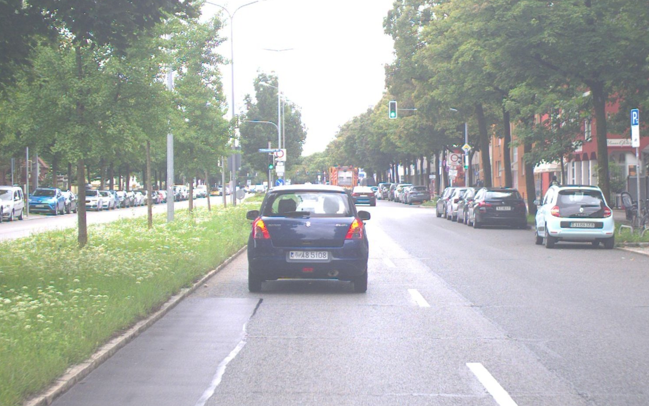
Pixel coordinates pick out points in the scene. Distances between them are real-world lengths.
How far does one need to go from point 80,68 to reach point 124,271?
27.7 feet

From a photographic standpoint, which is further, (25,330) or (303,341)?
(303,341)

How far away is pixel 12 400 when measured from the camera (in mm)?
9180

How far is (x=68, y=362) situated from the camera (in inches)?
429

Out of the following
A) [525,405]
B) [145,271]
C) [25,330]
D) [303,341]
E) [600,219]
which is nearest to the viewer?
[525,405]

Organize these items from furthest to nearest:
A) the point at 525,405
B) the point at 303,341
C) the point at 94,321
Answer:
the point at 303,341, the point at 94,321, the point at 525,405

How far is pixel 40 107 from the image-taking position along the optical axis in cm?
2596

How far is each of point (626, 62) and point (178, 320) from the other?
34.2 m

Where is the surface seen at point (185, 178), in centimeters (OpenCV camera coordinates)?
(-386, -69, 4202)

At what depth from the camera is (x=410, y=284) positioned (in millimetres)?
22439

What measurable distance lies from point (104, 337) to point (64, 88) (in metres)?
13.5

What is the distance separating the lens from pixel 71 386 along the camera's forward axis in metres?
10.5

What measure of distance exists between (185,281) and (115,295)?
362 centimetres

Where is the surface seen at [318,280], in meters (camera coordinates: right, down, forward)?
(-0.09, 1.02, 19.91)

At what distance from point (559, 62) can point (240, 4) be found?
404 inches

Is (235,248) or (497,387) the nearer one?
(497,387)

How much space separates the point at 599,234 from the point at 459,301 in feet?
57.3

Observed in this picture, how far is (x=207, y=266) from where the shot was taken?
71.8 feet

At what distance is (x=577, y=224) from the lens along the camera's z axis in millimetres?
35996

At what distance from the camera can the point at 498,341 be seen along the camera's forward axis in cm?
1443

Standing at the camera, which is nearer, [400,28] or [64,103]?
[64,103]

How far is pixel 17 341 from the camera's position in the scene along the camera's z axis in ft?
37.2

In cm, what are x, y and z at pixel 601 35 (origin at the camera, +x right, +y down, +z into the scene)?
(793, -474, 4290)
